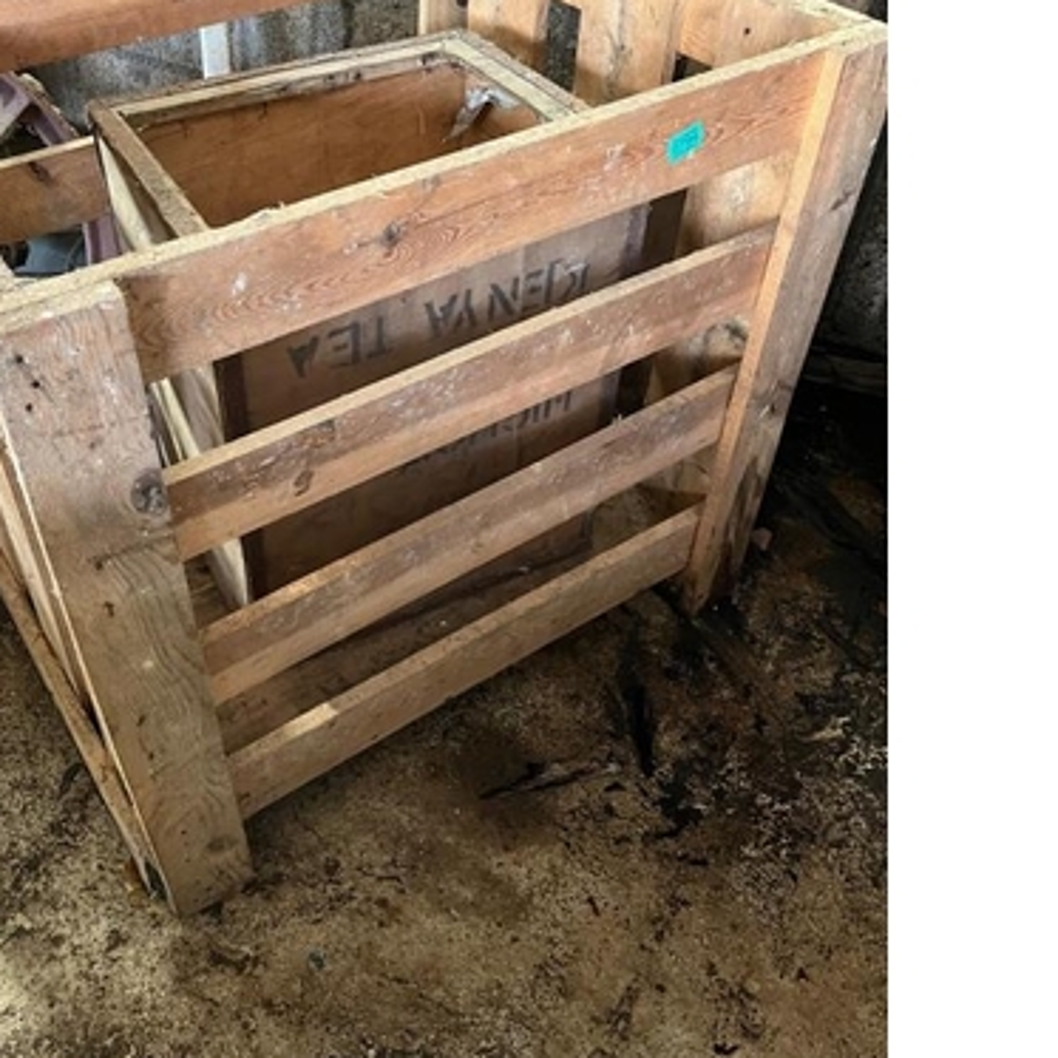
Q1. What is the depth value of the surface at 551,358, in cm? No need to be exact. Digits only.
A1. 165

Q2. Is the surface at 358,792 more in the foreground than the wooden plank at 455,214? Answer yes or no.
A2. no

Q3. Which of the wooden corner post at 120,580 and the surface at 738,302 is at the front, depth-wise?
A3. wooden corner post at 120,580

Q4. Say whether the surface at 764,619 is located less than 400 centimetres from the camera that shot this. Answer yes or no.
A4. yes

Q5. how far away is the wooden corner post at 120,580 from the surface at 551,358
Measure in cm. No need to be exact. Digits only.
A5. 54

